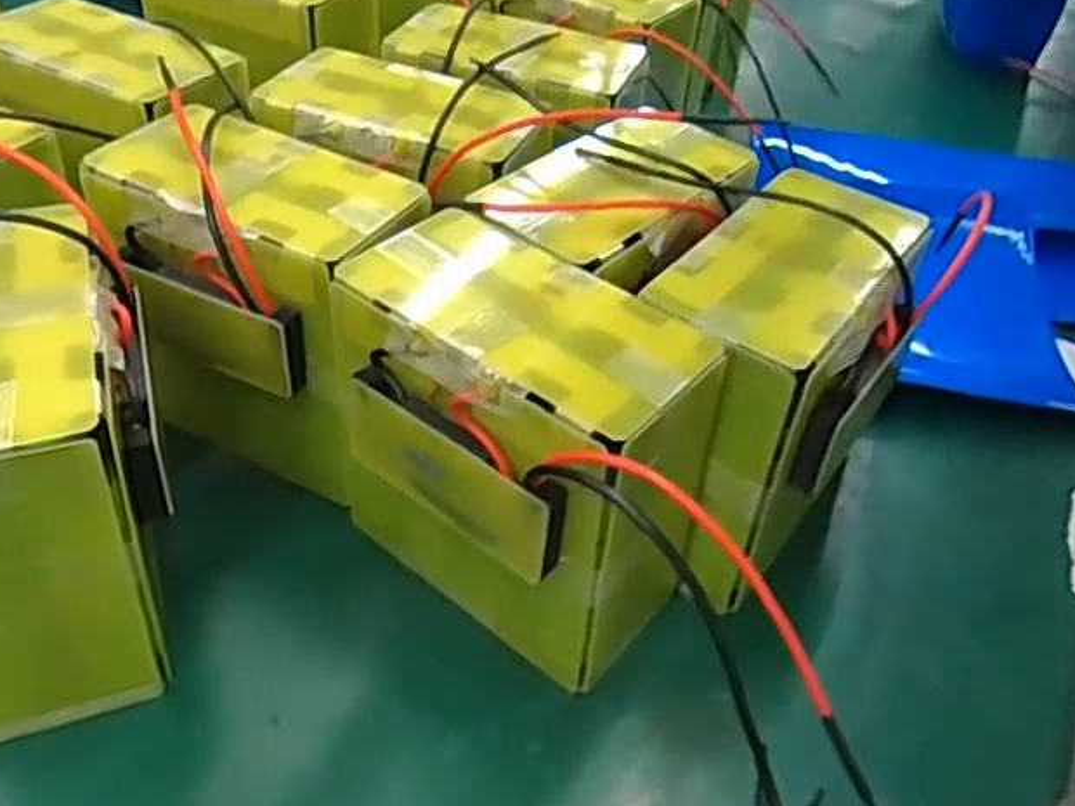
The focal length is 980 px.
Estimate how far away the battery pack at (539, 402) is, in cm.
40.1
